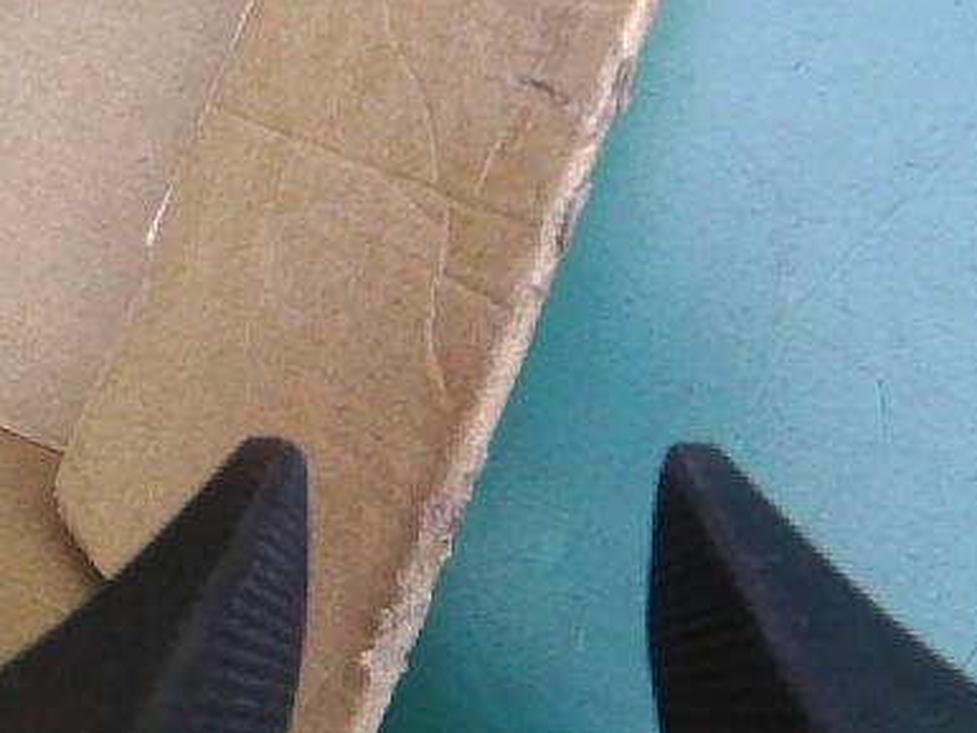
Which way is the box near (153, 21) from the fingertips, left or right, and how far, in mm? Left by 77 mm.
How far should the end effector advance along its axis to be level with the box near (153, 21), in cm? 19.6 cm.
